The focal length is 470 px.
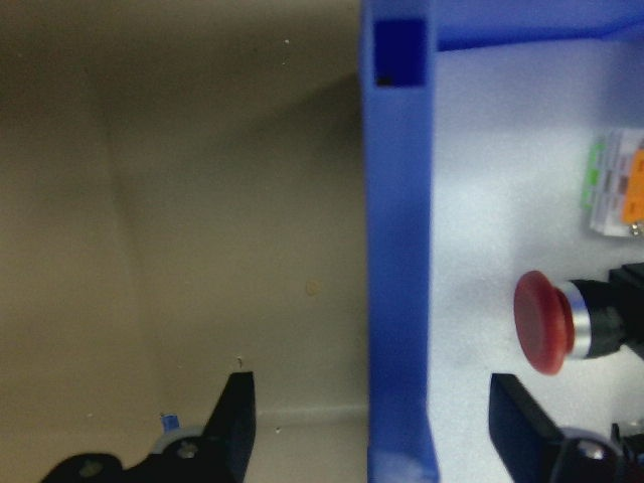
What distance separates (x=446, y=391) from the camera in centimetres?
21.0

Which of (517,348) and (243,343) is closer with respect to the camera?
(517,348)

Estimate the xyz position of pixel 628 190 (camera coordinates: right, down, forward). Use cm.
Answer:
(9.8, -1.7, 15.1)

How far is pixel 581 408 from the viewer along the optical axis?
0.676 feet

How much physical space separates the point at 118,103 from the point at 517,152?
0.595ft

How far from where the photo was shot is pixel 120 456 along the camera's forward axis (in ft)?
0.901

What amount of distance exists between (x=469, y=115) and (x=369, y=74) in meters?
0.114

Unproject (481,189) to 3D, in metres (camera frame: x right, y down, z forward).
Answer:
(0.062, -0.021, 0.185)

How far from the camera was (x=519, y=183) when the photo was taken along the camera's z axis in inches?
7.19

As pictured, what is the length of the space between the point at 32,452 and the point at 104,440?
50 millimetres

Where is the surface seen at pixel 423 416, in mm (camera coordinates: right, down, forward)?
(20, 36, 95)

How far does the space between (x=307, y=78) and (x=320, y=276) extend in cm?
9.4

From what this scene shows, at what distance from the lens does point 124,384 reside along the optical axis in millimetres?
262

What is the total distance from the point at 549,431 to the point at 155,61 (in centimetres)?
21.3

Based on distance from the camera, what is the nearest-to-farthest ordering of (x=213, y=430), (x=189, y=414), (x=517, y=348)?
(x=213, y=430) < (x=517, y=348) < (x=189, y=414)

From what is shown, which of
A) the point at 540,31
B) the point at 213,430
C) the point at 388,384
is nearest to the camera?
the point at 388,384

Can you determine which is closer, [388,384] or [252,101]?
[388,384]

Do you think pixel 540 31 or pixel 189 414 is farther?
pixel 189 414

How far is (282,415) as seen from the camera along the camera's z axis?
10.07 inches

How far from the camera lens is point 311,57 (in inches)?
8.27

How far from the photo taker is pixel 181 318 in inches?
9.75

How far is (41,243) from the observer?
245mm

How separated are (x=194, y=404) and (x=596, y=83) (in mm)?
245
